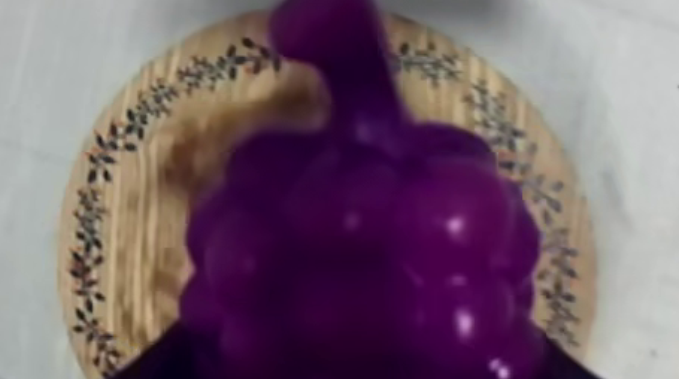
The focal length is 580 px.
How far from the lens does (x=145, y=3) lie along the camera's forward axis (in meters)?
0.310

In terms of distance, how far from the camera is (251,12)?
0.295m

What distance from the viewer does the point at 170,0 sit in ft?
1.009

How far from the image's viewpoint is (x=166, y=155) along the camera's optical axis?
1.026 ft

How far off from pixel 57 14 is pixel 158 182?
128 millimetres

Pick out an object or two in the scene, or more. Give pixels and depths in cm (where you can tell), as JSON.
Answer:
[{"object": "round wooden board", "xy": [152, 197], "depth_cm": 31.8}, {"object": "grapes", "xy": [361, 287]}]

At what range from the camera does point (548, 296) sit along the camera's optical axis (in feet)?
0.937

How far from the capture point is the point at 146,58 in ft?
1.026

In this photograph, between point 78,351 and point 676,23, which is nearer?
point 676,23

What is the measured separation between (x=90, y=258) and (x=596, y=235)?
289 millimetres

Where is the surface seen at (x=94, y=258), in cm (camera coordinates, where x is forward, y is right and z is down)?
(32.4, -14.7, 4.1)

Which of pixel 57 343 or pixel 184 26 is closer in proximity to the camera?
pixel 184 26

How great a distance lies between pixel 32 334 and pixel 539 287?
1.049 ft

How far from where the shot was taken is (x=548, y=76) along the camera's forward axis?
0.933ft

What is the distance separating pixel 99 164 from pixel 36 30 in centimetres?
10.1

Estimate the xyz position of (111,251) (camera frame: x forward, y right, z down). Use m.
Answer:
(0.323, -0.135, 0.036)

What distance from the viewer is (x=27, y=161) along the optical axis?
330 millimetres

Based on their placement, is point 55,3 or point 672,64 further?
point 55,3
